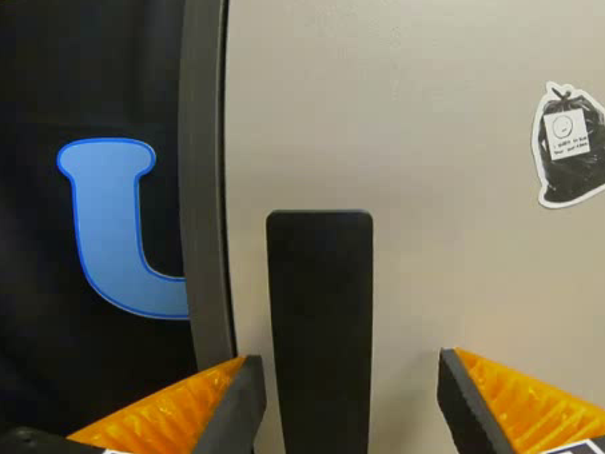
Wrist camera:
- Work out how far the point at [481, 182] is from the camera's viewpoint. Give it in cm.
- 14.2 centimeters
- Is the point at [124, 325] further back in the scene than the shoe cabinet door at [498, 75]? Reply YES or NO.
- YES
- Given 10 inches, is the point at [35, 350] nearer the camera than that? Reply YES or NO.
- NO
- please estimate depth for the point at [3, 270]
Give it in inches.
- 21.8 inches
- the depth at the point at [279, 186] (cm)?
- 14.5 centimeters
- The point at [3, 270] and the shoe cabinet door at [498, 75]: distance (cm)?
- 69.1 centimeters
